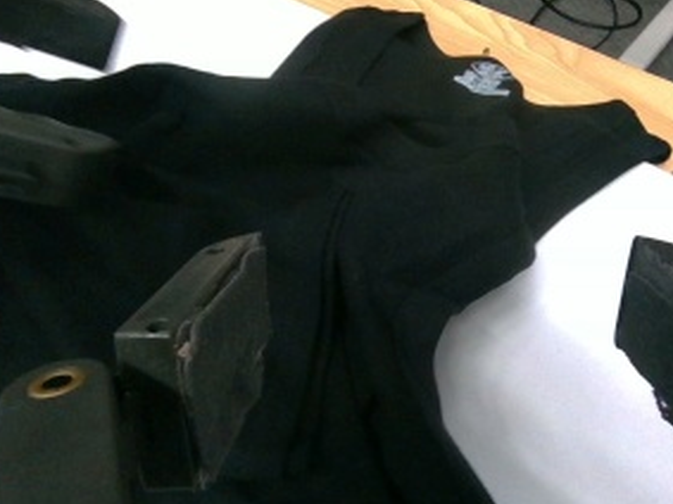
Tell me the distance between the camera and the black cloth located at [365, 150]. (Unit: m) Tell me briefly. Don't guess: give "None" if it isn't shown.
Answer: It's roughly 0.237 metres from the lens.
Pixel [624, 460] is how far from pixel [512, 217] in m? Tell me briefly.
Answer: My estimate is 0.095 metres.
